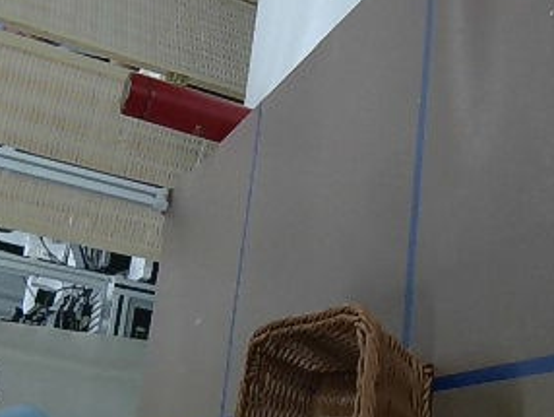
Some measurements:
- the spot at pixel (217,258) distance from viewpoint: 1152 millimeters.
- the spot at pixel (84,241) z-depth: 1940 millimeters.
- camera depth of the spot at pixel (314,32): 1284 millimeters.
